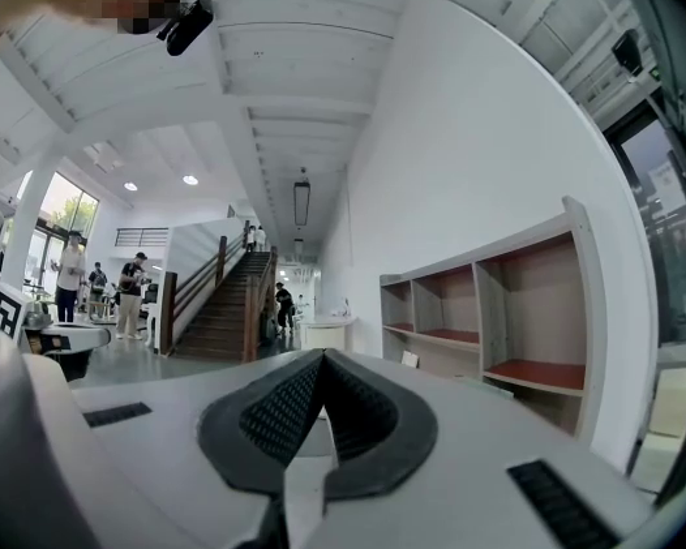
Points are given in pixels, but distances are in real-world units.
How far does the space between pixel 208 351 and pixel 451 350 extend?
10.173ft

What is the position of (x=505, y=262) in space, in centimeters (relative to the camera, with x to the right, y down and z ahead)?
(45.4, -2.2, 47.2)

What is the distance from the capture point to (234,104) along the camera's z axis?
109.2 centimetres

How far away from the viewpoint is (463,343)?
0.496 metres

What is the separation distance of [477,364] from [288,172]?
2683mm

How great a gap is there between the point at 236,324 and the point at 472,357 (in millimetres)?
3407

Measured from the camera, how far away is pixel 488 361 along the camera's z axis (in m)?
0.419

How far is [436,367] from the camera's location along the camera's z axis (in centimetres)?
77.3

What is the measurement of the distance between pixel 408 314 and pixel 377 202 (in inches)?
32.73

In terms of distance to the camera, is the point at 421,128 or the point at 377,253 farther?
the point at 377,253

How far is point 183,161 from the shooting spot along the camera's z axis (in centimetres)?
336.4

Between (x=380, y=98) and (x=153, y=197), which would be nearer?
(x=380, y=98)

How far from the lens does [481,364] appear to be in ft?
1.374

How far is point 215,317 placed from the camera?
3.136 metres

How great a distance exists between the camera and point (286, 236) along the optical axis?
4480 millimetres

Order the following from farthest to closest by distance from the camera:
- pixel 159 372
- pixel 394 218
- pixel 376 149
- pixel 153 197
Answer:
pixel 153 197 > pixel 159 372 > pixel 376 149 > pixel 394 218

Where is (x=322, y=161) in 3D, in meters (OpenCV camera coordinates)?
(-0.234, -1.396, 2.176)

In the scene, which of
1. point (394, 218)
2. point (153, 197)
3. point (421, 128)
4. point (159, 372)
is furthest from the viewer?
point (153, 197)

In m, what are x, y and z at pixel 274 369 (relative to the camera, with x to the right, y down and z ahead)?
(-0.032, 0.046, 0.087)

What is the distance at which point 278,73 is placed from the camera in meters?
1.014

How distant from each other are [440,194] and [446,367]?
68.6 centimetres

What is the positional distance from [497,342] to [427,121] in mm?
924

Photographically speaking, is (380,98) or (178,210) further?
(178,210)
